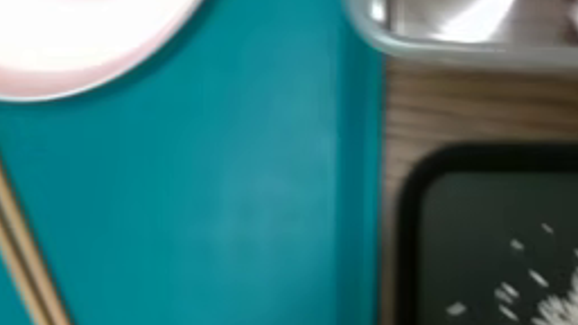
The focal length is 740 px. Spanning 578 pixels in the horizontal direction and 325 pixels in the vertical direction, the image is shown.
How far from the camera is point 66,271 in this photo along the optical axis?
32.6 centimetres

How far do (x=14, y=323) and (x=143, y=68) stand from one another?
134 mm

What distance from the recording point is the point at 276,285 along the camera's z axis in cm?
31.4

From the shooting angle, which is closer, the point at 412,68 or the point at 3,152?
the point at 412,68

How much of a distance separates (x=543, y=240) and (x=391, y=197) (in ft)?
0.196

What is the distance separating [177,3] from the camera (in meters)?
0.312

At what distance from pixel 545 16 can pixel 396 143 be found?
75mm

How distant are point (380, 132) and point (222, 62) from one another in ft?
0.248

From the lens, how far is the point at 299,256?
1.028 feet

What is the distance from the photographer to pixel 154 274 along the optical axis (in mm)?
321

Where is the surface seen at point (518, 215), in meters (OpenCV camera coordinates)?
(0.089, 0.021, 0.304)

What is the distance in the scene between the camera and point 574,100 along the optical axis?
30.5 cm

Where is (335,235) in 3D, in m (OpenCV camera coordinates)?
(0.018, 0.031, 0.312)

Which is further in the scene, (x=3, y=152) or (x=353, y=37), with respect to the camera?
(x=3, y=152)

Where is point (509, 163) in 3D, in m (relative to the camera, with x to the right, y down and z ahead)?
(0.085, 0.001, 0.304)

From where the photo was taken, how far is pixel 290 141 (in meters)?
0.317

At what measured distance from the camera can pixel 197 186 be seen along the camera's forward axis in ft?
1.051

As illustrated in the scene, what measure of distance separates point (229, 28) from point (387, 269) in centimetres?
12.3

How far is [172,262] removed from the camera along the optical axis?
0.320 meters
